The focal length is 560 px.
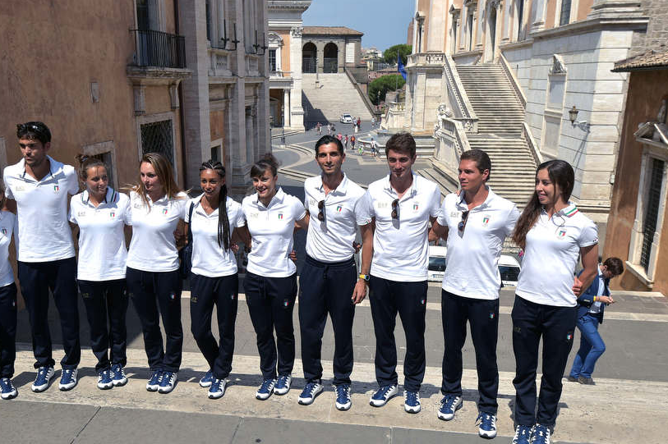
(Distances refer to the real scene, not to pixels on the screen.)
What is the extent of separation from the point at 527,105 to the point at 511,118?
3.26 ft

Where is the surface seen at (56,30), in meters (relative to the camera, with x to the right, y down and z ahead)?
(-4.64, -3.20, 9.30)

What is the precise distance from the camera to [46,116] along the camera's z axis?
900 centimetres

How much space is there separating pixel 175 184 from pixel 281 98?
5462 centimetres

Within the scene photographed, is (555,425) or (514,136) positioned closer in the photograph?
(555,425)

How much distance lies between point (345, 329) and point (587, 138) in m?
18.8

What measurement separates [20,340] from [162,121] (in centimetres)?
785

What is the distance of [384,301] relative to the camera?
445 centimetres

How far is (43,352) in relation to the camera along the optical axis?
464 centimetres

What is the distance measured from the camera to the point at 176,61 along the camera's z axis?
1404cm

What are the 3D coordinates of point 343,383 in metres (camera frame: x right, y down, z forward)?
(0.08, 1.32, 4.56)

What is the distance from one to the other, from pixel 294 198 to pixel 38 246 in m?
2.12

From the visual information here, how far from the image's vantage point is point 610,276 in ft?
22.6

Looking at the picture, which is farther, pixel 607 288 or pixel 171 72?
pixel 171 72

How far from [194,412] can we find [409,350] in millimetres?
1758

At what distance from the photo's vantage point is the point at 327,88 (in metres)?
65.1

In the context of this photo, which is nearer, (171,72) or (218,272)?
(218,272)

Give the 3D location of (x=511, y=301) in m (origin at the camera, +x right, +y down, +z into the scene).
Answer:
(3.61, 1.63, 11.63)

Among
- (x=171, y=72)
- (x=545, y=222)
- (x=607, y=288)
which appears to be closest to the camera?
(x=545, y=222)

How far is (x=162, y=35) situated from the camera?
13.2 metres

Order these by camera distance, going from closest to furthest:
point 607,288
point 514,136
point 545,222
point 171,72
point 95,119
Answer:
point 545,222, point 607,288, point 95,119, point 171,72, point 514,136

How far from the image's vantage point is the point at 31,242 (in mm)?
4455

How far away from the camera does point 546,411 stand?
409 cm
